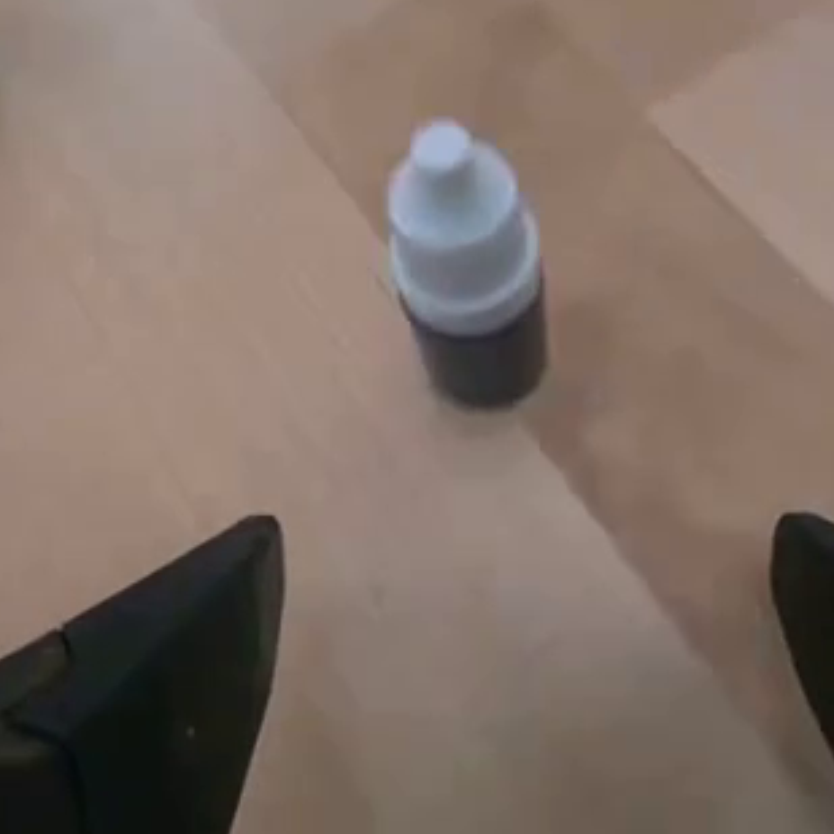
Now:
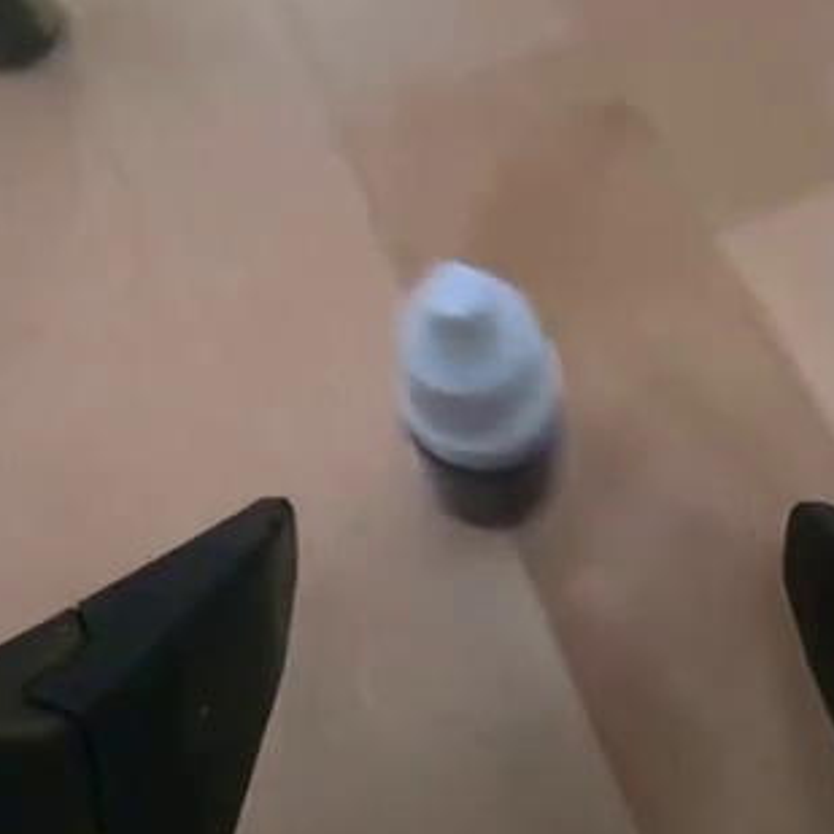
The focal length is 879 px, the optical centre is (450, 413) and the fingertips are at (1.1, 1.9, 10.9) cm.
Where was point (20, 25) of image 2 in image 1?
out of view
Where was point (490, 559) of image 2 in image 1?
[496, 435]
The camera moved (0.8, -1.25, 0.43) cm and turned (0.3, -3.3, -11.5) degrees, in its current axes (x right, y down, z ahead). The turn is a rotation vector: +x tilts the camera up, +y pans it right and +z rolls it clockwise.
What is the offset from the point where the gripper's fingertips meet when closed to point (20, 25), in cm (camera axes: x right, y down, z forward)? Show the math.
Same point in image 1: out of view, so can't triangulate
Depth by eye ≈ 16.0 cm
Right of the camera = (x − centre x) × depth ÷ focal length = (20 − 450) × 16.0 ÷ 879 = -7.8 cm
Down from the camera = (y − centre y) × depth ÷ focal length = (25 − 413) × 16.0 ÷ 879 = -7.1 cm
Offset = (right, down, depth) − fingertips = (-7.8, -7.1, 16.0) − (1.1, 1.9, 10.9) = (-8.9, -9.0, 5.1) cm
Between the fingers? no
